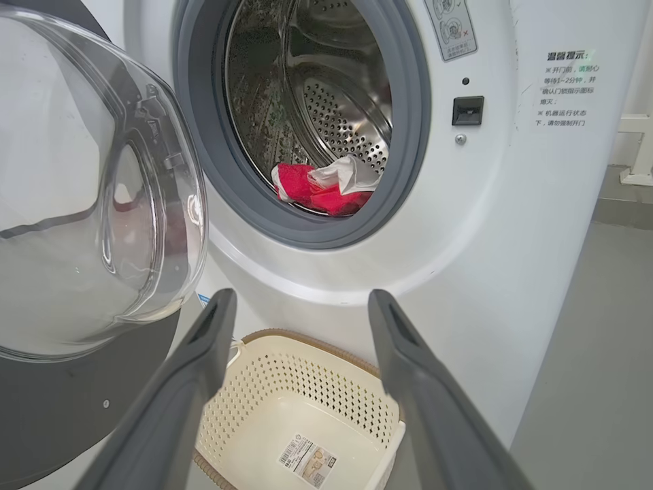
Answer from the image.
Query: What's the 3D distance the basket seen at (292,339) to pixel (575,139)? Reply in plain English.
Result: That's roughly 437 mm.
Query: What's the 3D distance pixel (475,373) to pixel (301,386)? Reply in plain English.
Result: That's roughly 304 mm.
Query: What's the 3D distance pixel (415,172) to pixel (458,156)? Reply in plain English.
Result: That's roughly 41 mm.
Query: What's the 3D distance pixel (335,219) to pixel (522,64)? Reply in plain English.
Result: That's roughly 283 mm.
